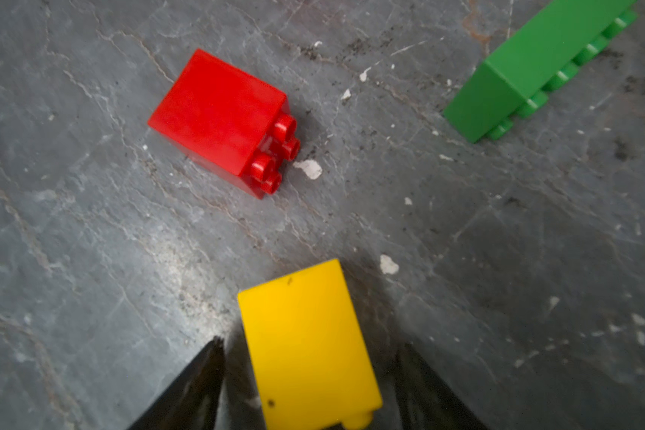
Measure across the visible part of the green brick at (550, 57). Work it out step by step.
Physical span: about 2.4 cm
Edges: (522, 26), (570, 79)
Span in pixels = sqrt((570 - 522)^2 + (79 - 26)^2) = 72 px
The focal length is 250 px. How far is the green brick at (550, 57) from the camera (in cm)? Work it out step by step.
Distance from the camera = focal length * physical span / span in pixels = 250 * 2.4 / 72 = 8.3 cm
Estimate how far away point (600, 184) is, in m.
0.108
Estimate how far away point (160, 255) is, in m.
0.110
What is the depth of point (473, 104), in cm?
10.1
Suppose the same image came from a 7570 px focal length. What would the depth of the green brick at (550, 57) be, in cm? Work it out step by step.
Distance from the camera = focal length * physical span / span in pixels = 7570 * 2.4 / 72 = 252.3 cm
